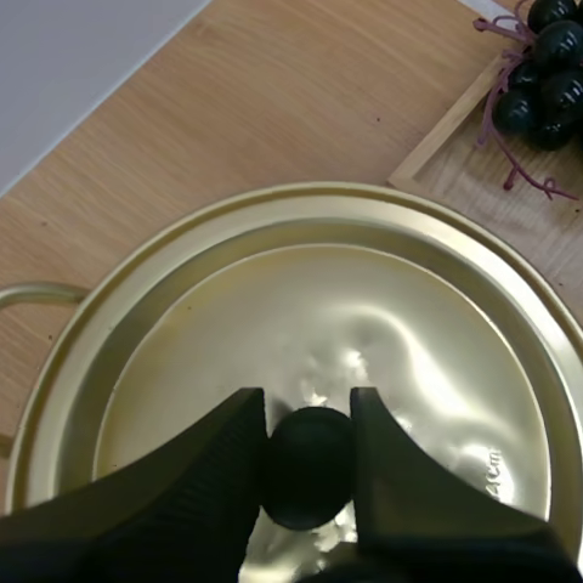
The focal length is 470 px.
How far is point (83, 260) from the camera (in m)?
0.225
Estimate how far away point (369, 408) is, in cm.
11.1
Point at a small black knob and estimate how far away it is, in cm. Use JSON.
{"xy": [306, 480], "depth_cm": 11.4}
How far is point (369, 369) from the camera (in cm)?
14.0
